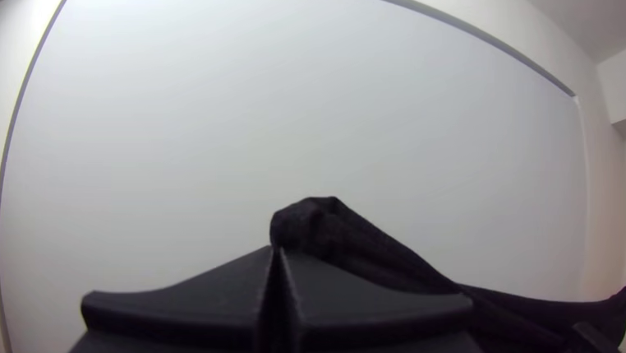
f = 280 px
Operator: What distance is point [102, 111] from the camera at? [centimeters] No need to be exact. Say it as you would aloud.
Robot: Forty-five centimetres
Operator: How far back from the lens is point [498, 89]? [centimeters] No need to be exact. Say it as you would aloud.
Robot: Sixty-three centimetres
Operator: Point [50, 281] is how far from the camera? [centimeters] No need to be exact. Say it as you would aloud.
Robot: Thirty-eight centimetres
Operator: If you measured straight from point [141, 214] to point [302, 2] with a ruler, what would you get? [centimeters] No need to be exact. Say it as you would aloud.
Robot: Fifty-six centimetres
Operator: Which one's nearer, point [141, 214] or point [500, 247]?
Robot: Point [141, 214]
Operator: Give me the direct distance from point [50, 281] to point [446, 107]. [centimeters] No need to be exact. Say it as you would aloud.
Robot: Ninety-seven centimetres
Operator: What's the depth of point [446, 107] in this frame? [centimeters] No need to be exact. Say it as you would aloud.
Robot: Fifty-nine centimetres
